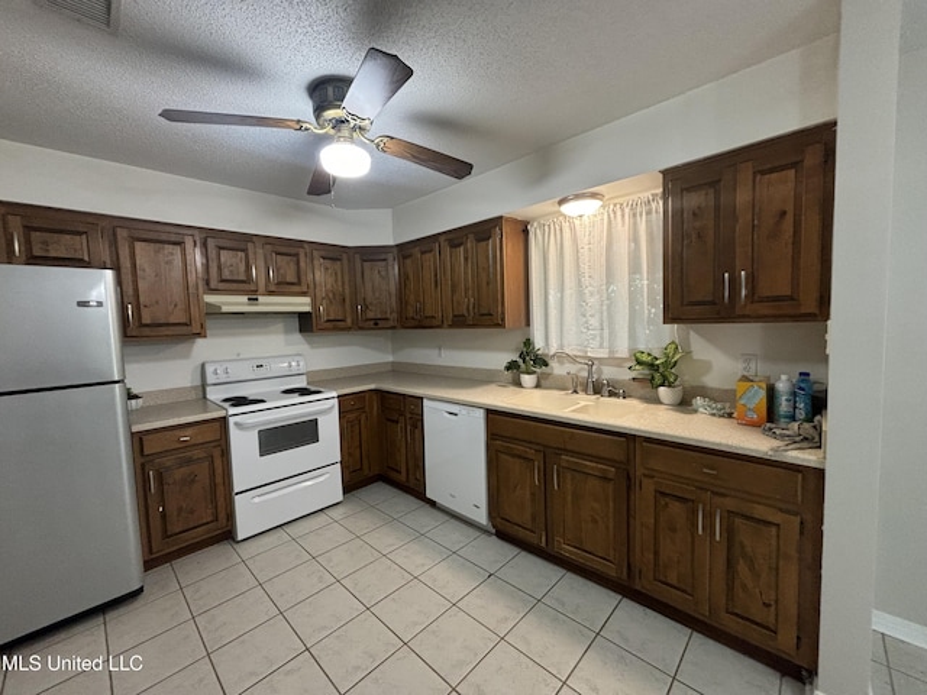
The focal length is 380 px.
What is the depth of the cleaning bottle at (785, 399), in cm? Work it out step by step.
Opposite edges: (783, 374), (783, 424)
Actual size ≈ 22.6 cm
Size in the image = 424 − 374 = 50 px
Distance from the camera = focal length × actual size / size in the image = 380 × 22.6 / 50 = 171.8 cm
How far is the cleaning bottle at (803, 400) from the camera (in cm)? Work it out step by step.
Opposite edges: (803, 371), (803, 422)
Actual size ≈ 22.3 cm
Size in the image = 422 − 371 = 51 px
Distance from the camera = focal length × actual size / size in the image = 380 × 22.3 / 51 = 166.2 cm
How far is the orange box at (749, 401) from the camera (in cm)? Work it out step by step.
Opposite edges: (751, 375), (751, 426)
Actual size ≈ 23.8 cm
Size in the image = 426 − 375 = 51 px
Distance from the camera = focal length × actual size / size in the image = 380 × 23.8 / 51 = 177.3 cm
